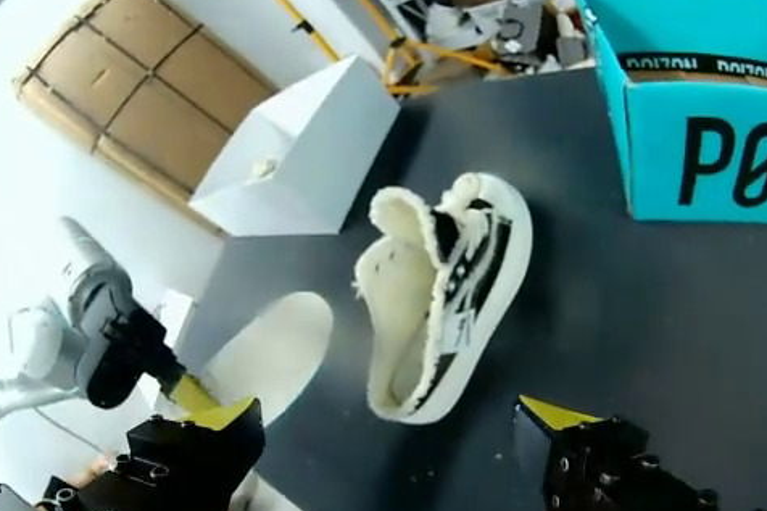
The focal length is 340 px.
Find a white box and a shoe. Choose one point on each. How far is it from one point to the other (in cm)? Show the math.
White box: at (315, 136), depth ≈ 45.1 cm
Shoe: at (440, 281), depth ≈ 23.9 cm
Offset in the image plane ≈ 25.5 cm
Depth offset = 45.1 − 23.9 = 21.2 cm
Straight-line distance = √(offset in the image plane² + depth offset²) = √(25.5² + 21.2²) = 33.2 cm
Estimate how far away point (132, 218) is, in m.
1.145
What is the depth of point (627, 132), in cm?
19.2
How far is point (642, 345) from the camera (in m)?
0.222
